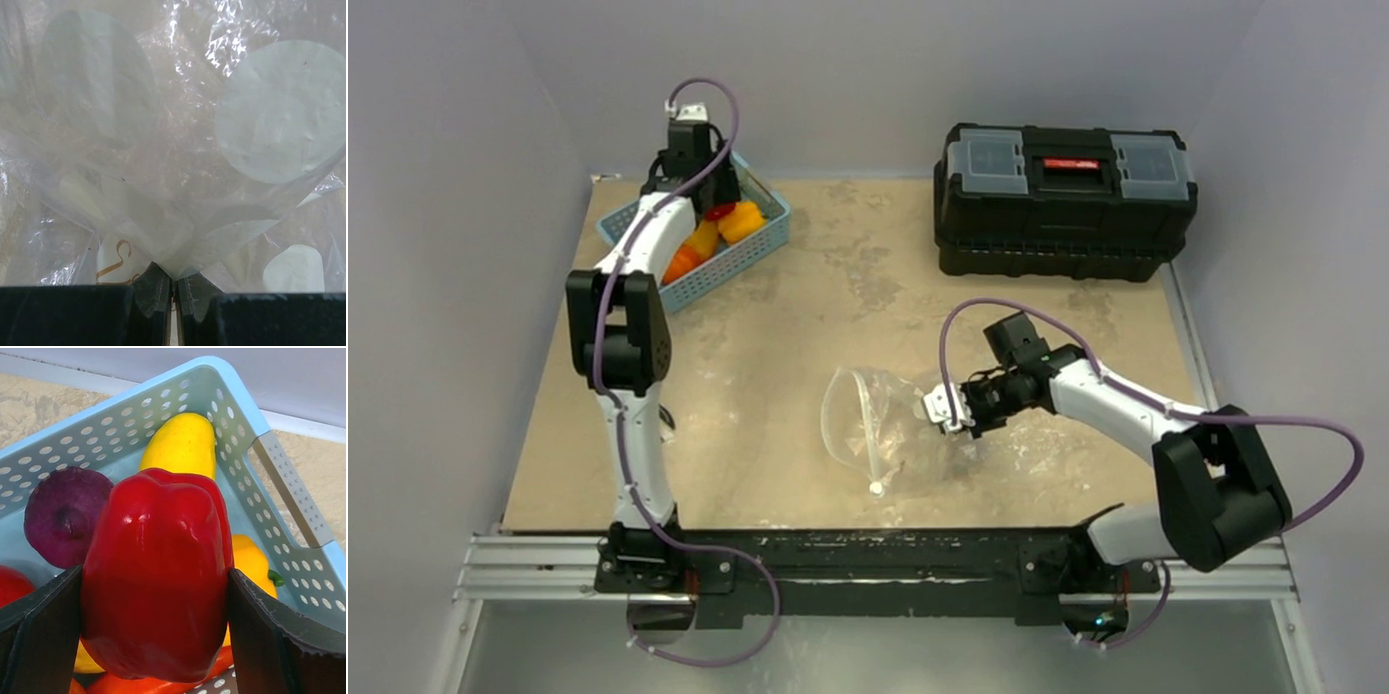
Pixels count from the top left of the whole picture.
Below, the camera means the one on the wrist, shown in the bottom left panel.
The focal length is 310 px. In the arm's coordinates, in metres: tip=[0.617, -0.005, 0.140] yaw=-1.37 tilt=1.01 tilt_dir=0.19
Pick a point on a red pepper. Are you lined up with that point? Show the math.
Red pepper: pixel (155, 557)
Spot straight below the gripper: (157, 573)
Error right in the picture ≈ 0.000 m
Error up in the picture ≈ 0.005 m
Picture right, in the arm's axes = (cos(yaw), sin(yaw)) = (cos(-1.37), sin(-1.37)) = (0.199, -0.980)
Picture up, in the arm's axes = (-sin(yaw), cos(yaw)) = (0.980, 0.199)
Move = error right × picture right + error up × picture up = 0.000 × (0.199, -0.980) + 0.005 × (0.980, 0.199) = (0.005, 0.001) m
New position = tip + move = (0.617, -0.005) + (0.005, 0.001) = (0.622, -0.004) m
Distance to move = √(0.005² + 0.001²) = 0.005 m
Lined up (within 0.02 m)? 0.005 < 0.02, so yes
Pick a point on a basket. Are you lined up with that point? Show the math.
Basket: pixel (295, 492)
Spot straight below the gripper: (157, 573)
Error right in the picture ≈ 0.085 m
Error up in the picture ≈ 0.051 m
Picture right, in the arm's axes = (cos(yaw), sin(yaw)) = (cos(-1.37), sin(-1.37)) = (0.199, -0.980)
Picture up, in the arm's axes = (-sin(yaw), cos(yaw)) = (0.980, 0.199)
Move = error right × picture right + error up × picture up = 0.085 × (0.199, -0.980) + 0.051 × (0.980, 0.199) = (0.067, -0.073) m
New position = tip + move = (0.617, -0.005) + (0.067, -0.073) = (0.684, -0.078) m
Distance to move = √(0.067² + (-0.073)²) = 0.099 m
Lined up (within 0.02 m)? 0.099 ≥ 0.02, so no
